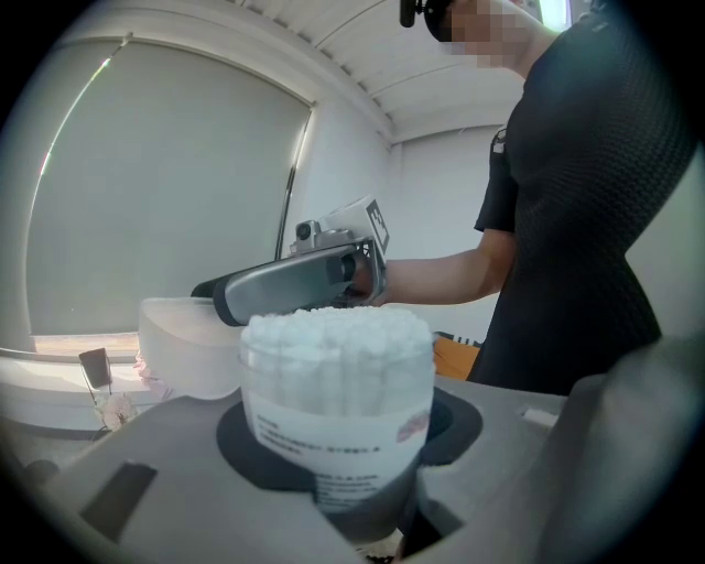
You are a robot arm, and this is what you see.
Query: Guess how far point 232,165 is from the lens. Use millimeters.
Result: 855
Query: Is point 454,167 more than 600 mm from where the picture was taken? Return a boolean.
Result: true
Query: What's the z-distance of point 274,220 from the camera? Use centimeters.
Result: 117.9
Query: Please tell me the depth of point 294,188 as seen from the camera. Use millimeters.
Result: 1175
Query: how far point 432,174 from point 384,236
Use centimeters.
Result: 193.8
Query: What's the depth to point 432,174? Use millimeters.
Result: 1534
